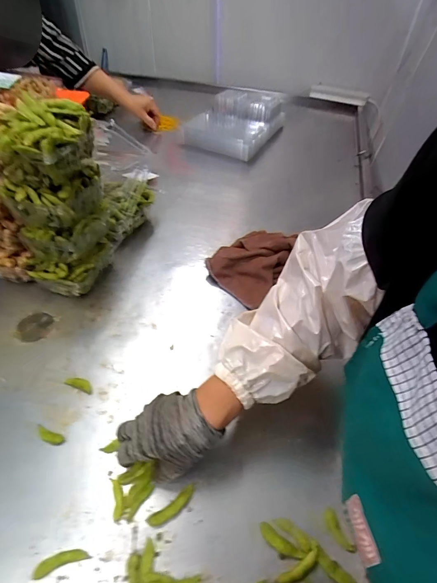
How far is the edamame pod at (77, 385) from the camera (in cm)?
47.0
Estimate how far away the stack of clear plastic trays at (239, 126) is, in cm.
99.8
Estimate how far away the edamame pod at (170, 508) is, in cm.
37.3
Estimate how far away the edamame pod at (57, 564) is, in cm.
34.3
